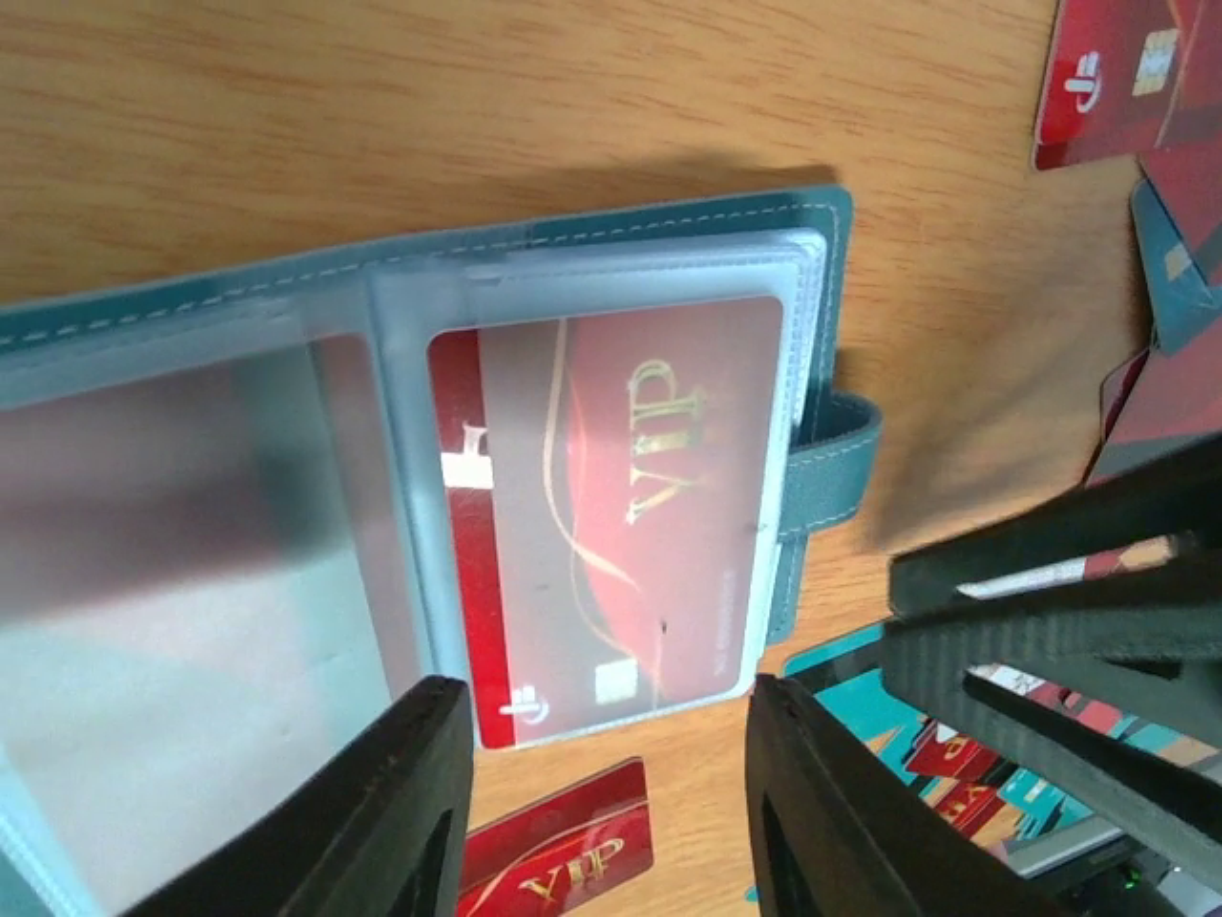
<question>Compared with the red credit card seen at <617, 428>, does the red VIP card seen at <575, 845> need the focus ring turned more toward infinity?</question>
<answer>Yes</answer>
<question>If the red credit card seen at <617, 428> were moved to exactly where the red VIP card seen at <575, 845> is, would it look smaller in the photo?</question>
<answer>Yes</answer>
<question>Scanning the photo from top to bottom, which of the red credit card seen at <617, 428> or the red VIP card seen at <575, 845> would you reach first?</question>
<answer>The red credit card</answer>
